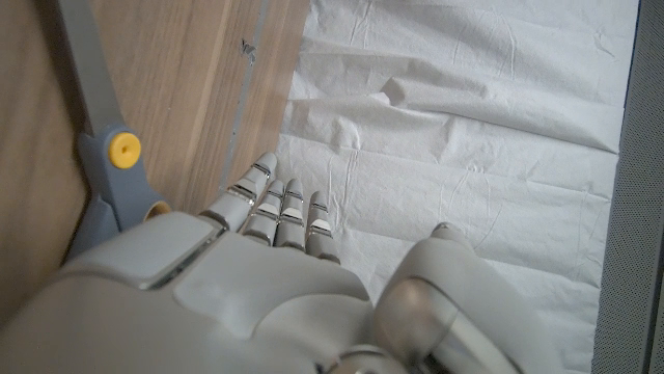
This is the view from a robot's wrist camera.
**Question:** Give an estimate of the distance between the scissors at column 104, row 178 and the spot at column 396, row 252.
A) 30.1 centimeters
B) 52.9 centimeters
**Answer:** B

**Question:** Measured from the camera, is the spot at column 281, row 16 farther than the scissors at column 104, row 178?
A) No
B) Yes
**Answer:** B

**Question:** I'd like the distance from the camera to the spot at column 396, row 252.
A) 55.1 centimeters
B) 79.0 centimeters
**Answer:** A

